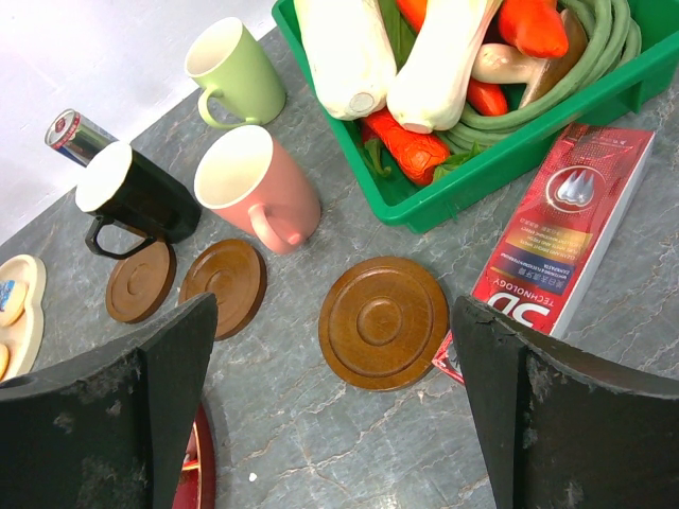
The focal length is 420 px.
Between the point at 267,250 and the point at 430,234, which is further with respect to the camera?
the point at 267,250

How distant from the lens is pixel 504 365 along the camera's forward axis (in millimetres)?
104

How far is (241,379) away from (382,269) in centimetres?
16.7

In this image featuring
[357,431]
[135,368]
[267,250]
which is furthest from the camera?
[267,250]

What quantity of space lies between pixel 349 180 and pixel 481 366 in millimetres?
318

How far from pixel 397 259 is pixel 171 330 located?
0.25 meters

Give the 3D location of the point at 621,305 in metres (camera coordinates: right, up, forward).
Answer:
(0.183, -0.032, 0.266)

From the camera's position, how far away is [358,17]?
0.33 m

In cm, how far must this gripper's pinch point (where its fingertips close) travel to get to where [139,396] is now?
7.2

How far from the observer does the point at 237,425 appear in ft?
1.20

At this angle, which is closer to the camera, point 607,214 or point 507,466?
point 507,466

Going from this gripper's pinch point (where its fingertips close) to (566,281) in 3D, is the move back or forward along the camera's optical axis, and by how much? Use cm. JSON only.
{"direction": "forward", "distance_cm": 10.1}

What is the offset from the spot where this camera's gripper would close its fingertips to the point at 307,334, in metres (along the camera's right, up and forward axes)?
(-0.025, -0.052, 0.220)

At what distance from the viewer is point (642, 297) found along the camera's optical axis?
263 millimetres

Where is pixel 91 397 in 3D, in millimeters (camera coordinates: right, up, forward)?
(-44, -25, 74)

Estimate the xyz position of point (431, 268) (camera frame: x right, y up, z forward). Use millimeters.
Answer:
(76, -10, 339)

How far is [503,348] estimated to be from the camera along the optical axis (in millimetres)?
105

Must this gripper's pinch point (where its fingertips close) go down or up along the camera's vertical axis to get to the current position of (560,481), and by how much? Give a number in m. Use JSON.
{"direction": "down", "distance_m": 0.026}

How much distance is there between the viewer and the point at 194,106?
61.9 centimetres

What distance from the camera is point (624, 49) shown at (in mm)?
289

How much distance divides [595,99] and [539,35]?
5.5 cm

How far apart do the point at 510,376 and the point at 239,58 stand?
43.6 centimetres

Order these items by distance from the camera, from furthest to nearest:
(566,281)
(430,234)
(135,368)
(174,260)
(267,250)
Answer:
(174,260), (267,250), (430,234), (566,281), (135,368)

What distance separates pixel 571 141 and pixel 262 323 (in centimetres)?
29.6

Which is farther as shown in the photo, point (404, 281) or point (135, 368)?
point (404, 281)

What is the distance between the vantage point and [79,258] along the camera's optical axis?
0.60 meters

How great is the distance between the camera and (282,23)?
1.582 ft
